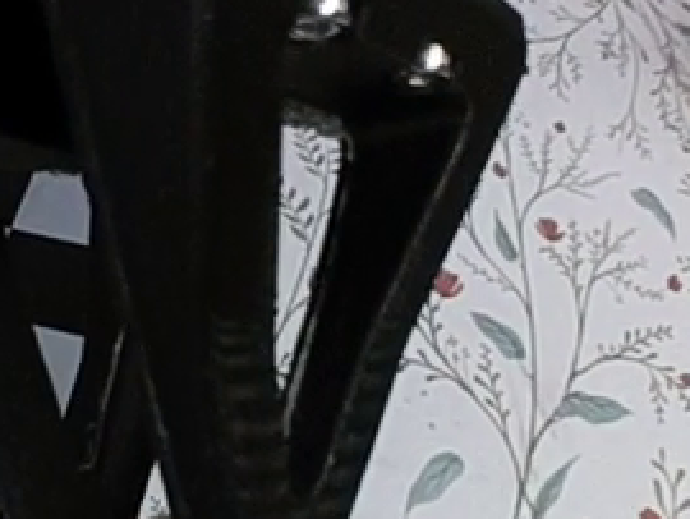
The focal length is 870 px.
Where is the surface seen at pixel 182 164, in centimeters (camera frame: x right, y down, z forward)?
(-1.3, -0.8, 6.8)

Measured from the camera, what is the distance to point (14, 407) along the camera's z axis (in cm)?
10.1

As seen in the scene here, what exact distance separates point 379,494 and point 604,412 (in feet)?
0.290

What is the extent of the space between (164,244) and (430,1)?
3.9 cm

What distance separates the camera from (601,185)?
35.6cm

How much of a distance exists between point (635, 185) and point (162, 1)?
329 mm

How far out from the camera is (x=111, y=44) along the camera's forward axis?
0.068 m

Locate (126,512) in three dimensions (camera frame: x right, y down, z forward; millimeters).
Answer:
(-29, 35, 115)

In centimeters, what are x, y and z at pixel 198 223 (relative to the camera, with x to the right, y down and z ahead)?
(-1.2, -0.3, 7.0)

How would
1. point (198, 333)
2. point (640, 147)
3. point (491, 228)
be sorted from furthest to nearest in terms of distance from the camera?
1. point (640, 147)
2. point (491, 228)
3. point (198, 333)

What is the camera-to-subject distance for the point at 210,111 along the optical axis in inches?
2.63

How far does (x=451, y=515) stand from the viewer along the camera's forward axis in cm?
25.2

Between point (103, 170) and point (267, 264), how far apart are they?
16 mm

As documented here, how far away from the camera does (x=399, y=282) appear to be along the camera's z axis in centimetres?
9.9

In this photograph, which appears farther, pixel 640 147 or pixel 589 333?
pixel 640 147

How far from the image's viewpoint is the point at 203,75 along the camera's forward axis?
2.57 inches

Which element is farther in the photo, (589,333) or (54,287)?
(589,333)

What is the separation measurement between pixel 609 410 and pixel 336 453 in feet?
0.719

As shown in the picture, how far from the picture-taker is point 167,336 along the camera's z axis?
0.245 ft

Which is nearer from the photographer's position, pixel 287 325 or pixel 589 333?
pixel 287 325

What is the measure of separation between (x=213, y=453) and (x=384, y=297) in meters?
0.029

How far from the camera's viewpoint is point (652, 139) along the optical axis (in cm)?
38.5

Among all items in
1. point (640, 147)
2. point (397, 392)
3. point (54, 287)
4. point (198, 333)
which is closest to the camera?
point (198, 333)
